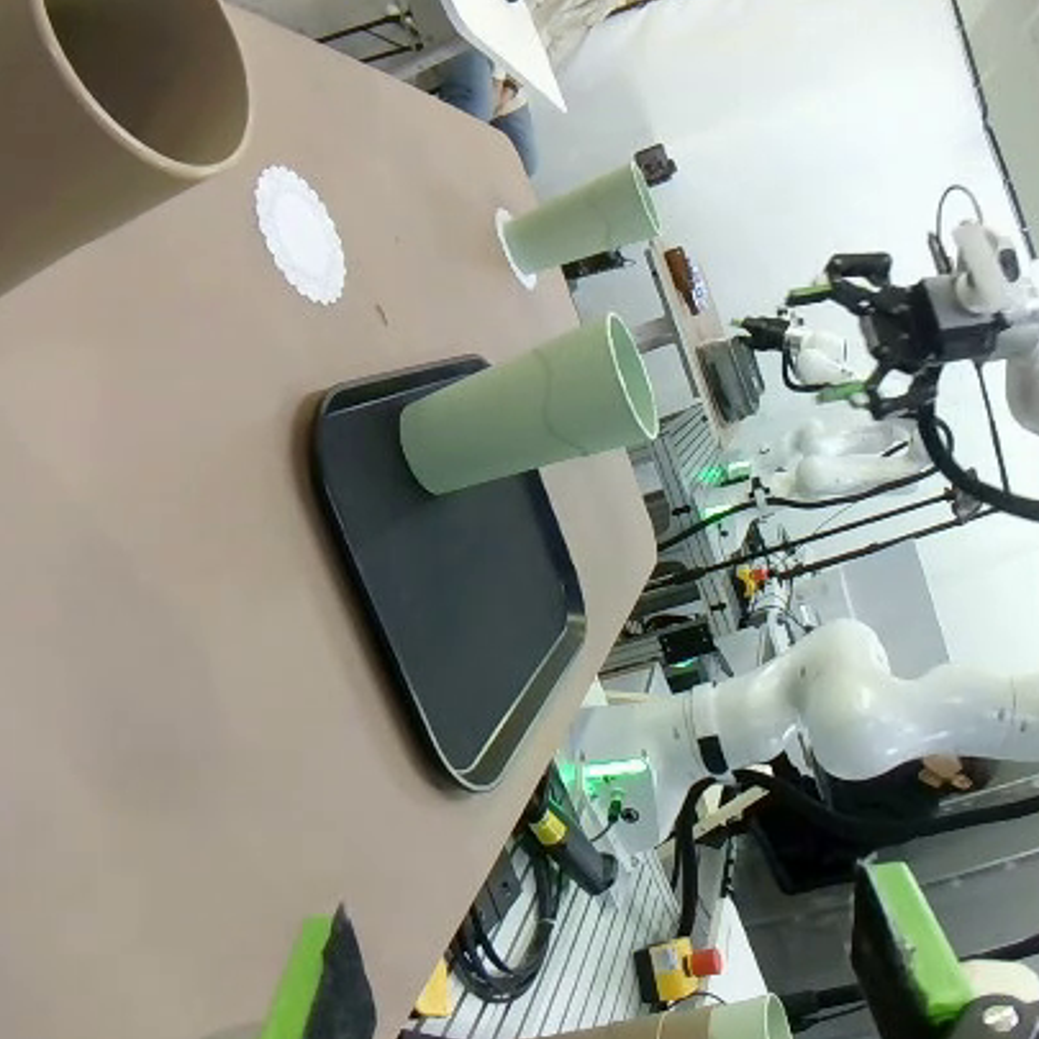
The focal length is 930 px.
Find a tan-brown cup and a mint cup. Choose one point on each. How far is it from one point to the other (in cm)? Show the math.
Tan-brown cup: pixel (75, 96), depth ≈ 15.0 cm
Mint cup: pixel (570, 401), depth ≈ 54.6 cm
Offset in the image plane ≈ 8.3 cm
Depth offset = 54.6 − 15.0 = 39.6 cm
Straight-line distance = √(offset in the image plane² + depth offset²) = √(8.3² + 39.6²) = 40.5 cm
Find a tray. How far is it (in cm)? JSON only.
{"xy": [463, 575], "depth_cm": 63.9}
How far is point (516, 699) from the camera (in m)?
0.67
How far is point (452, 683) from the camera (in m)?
0.57
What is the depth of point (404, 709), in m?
0.51
